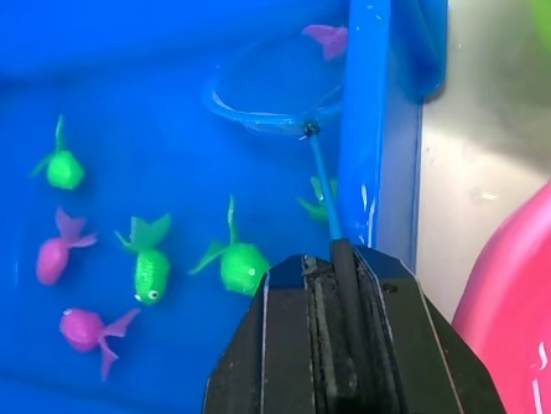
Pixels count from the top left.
Measured from the camera, pixel (488, 155) is 0.180 m away.
The camera sees pixel (260, 317) at a depth of 0.068 m.
Given pixel (451, 144) and pixel (234, 66), the farther one from the lens is pixel (234, 66).
Pixel (255, 34) appears at a camera distance of 0.216 m.
The camera is separated from pixel (294, 13) by 0.207 m.
Pixel (534, 162) appears at a camera distance of 0.171 m.
The segment joining pixel (451, 144) and pixel (294, 13) has a length of 0.085 m.
